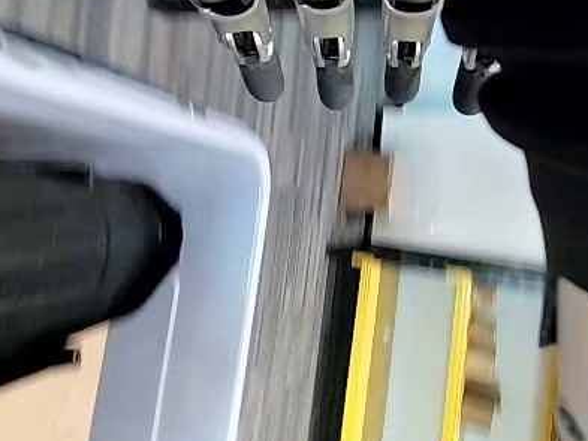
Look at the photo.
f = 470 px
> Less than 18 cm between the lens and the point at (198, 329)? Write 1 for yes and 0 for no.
0
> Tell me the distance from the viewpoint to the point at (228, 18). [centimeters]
~12.8 cm
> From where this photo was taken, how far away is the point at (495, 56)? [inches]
~2.2 in
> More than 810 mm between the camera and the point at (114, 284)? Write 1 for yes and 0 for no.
0
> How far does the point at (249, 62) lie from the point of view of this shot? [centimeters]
~15.8 cm
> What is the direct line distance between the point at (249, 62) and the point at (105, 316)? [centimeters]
~26.3 cm
